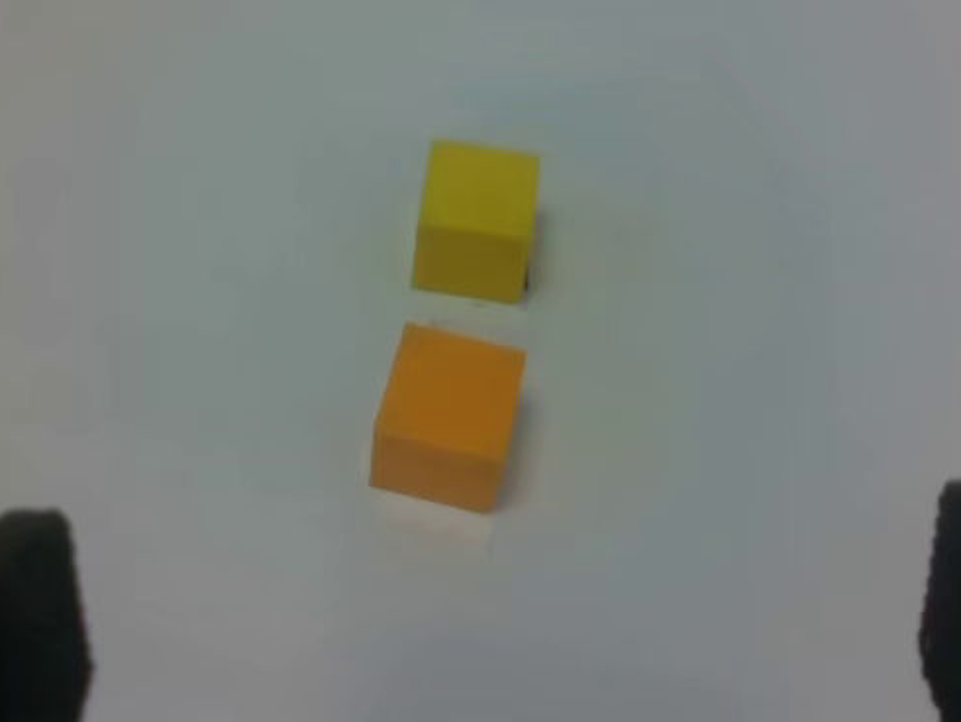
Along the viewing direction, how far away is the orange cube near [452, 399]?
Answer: 15 in
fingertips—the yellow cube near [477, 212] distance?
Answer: 12 in
